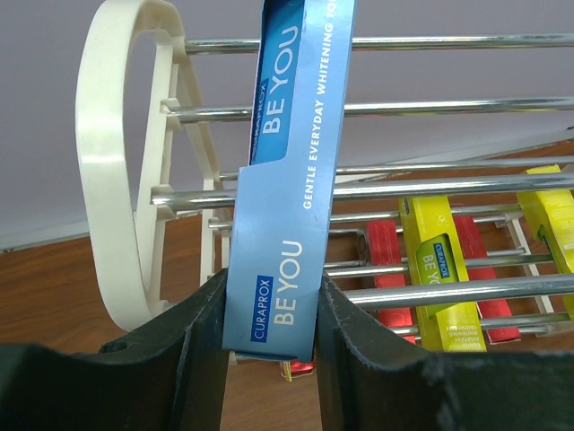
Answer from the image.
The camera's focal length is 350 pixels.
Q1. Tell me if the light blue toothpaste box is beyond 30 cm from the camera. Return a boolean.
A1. false

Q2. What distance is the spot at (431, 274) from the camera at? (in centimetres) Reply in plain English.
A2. It's about 30.8 cm away.

